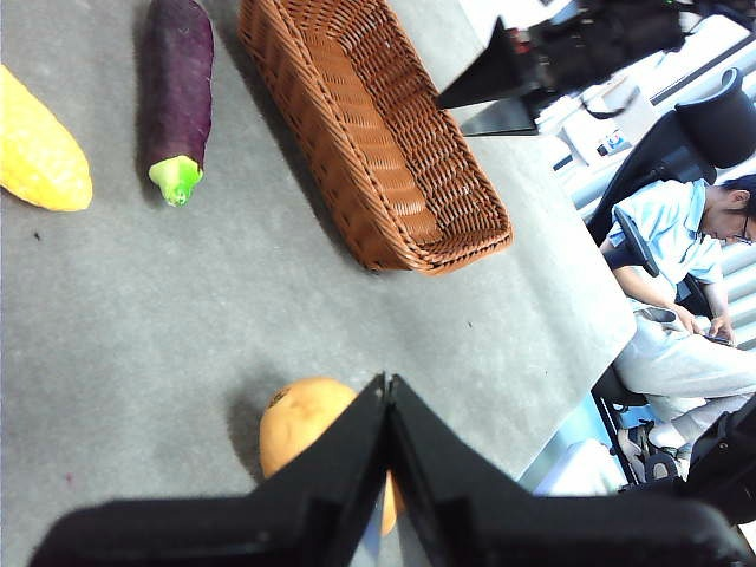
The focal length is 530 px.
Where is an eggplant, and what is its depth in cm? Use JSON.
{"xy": [178, 89], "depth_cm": 31.5}
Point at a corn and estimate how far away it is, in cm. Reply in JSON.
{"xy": [41, 155], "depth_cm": 23.3}
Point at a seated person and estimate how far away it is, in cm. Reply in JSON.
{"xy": [679, 261], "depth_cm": 165.8}
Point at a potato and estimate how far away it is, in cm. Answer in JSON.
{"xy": [301, 427], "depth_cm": 24.9}
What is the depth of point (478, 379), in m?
0.46
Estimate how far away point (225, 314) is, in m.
0.30
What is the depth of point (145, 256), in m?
0.28
